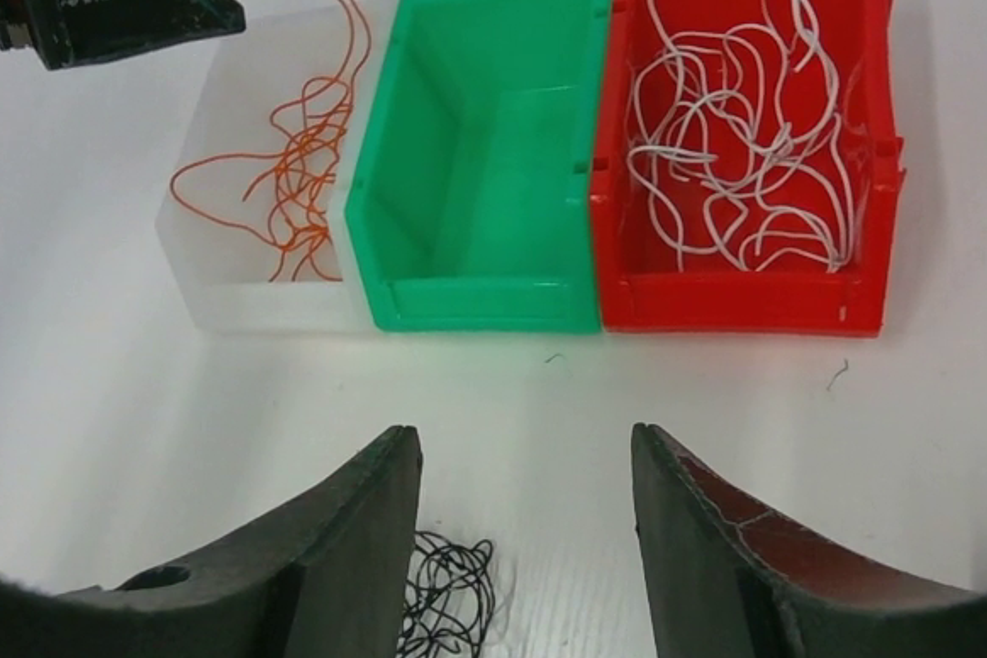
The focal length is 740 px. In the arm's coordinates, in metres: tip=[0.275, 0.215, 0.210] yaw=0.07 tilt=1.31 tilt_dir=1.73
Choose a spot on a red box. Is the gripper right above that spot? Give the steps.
Red box: at (709, 297)
Going straight down, the gripper lands at: (670, 564)
Error right in the picture ≈ 0.032 m
Error up in the picture ≈ 0.107 m
Picture right, in the arm's axes = (cos(yaw), sin(yaw)) = (cos(0.07), sin(0.07)) = (0.998, 0.070)
Picture up, in the arm's axes = (-sin(yaw), cos(yaw)) = (-0.070, 0.998)
Move = error right × picture right + error up × picture up = 0.032 × (0.998, 0.070) + 0.107 × (-0.070, 0.998) = (0.024, 0.109) m
New position = tip + move = (0.275, 0.215) + (0.024, 0.109) = (0.299, 0.324) m
Distance to move = √(0.024² + 0.109²) = 0.112 m
Lined up (within 0.02 m)? 0.112 ≥ 0.02, so no
